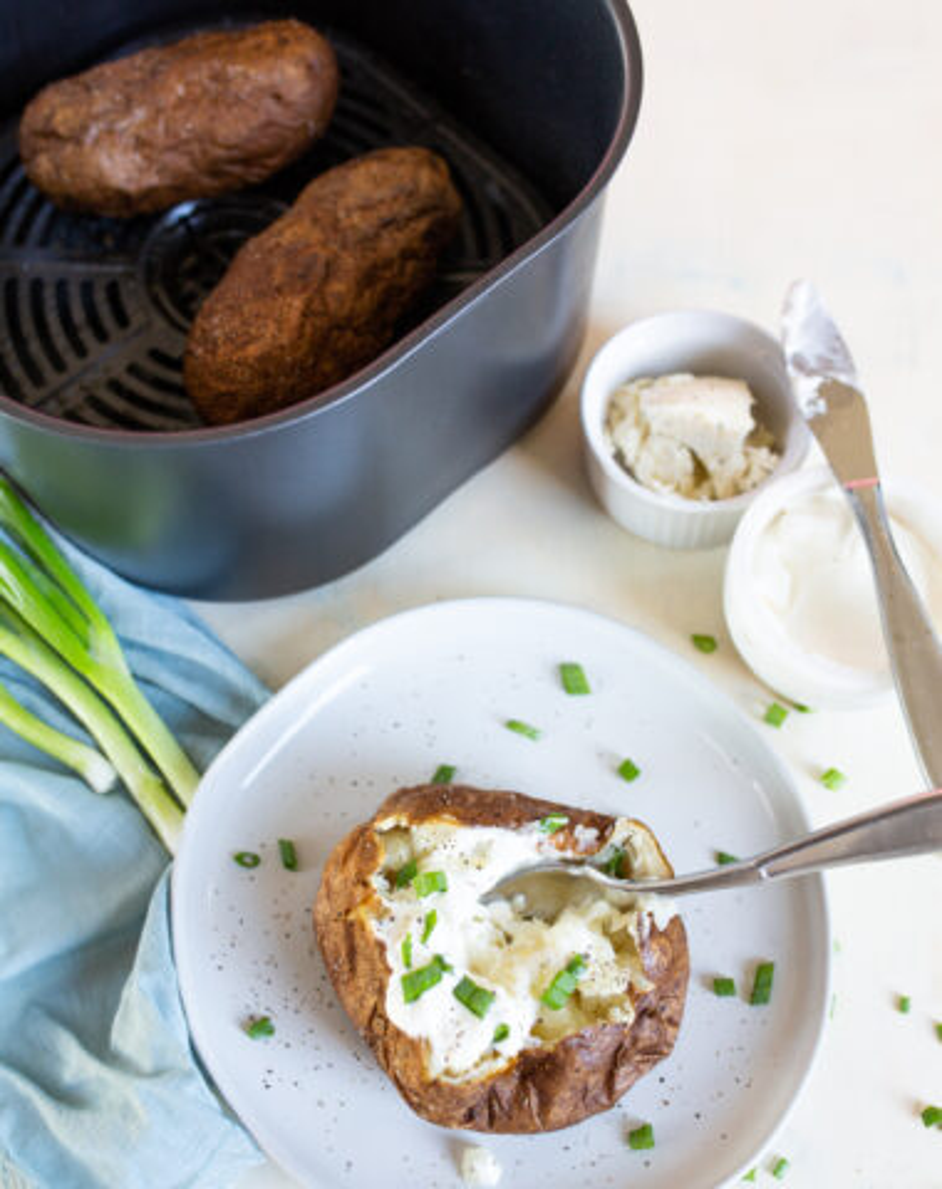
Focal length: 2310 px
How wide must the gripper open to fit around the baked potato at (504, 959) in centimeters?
It's about 9.4 centimetres across.
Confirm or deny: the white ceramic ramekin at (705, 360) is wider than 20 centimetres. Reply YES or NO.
NO
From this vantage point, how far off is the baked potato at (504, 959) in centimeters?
About 63.1 centimetres from the camera.
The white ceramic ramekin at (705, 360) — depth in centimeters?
Estimated at 74.8 centimetres.
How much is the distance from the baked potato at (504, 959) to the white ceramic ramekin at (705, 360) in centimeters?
Roughly 22.2 centimetres.
